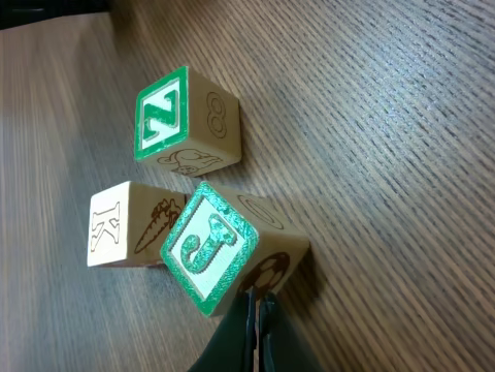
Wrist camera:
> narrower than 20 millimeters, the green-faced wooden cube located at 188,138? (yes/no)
no
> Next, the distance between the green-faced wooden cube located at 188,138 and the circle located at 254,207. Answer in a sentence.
The distance separating the green-faced wooden cube located at 188,138 and the circle located at 254,207 is roughly 33 millimeters.
